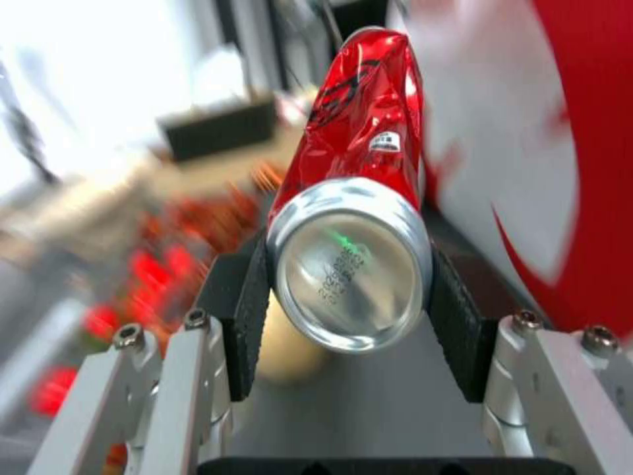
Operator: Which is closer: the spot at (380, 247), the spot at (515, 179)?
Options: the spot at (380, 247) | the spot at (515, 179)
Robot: the spot at (380, 247)
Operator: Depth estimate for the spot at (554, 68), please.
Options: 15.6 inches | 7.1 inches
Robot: 7.1 inches
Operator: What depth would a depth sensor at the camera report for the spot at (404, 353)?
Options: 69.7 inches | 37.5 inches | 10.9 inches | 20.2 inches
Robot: 10.9 inches
